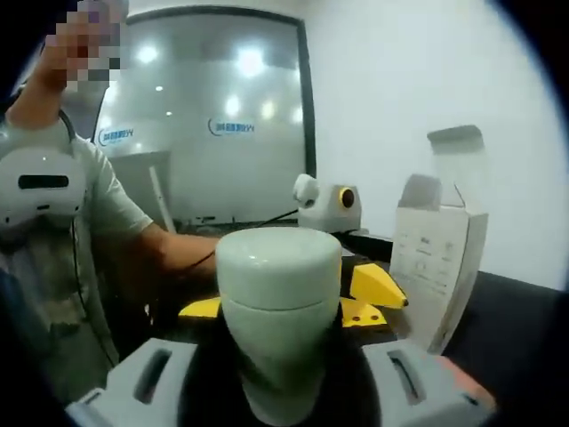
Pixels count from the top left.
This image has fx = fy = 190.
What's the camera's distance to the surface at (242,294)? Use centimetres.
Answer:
6.5
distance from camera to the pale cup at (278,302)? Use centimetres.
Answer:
6.3
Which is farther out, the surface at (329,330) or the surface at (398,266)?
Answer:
surface at (398,266)
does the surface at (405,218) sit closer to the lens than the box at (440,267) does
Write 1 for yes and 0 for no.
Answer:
0
